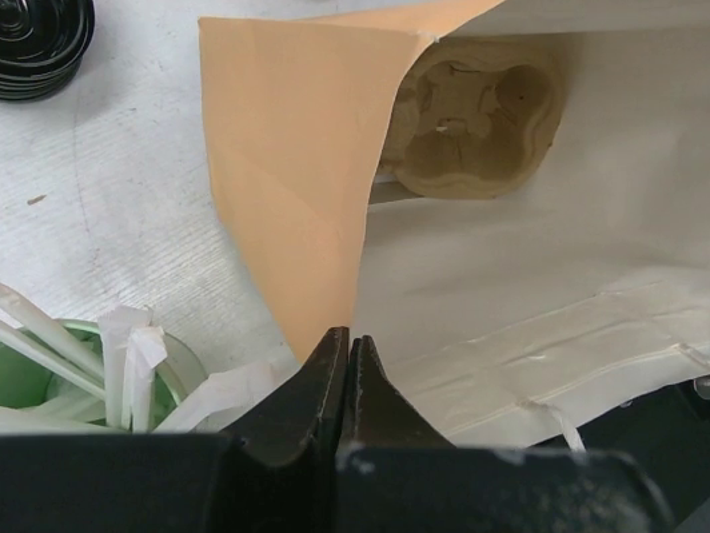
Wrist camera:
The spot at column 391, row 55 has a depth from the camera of 11.8 cm.
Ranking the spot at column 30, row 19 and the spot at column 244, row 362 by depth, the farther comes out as the spot at column 244, row 362.
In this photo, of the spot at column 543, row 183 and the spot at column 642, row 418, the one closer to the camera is the spot at column 543, row 183.
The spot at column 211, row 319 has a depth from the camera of 37.7 cm.
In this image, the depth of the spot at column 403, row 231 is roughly 35.8 cm.
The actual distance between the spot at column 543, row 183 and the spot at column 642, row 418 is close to 25.1 cm.
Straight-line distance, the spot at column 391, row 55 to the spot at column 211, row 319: 29.4 cm.
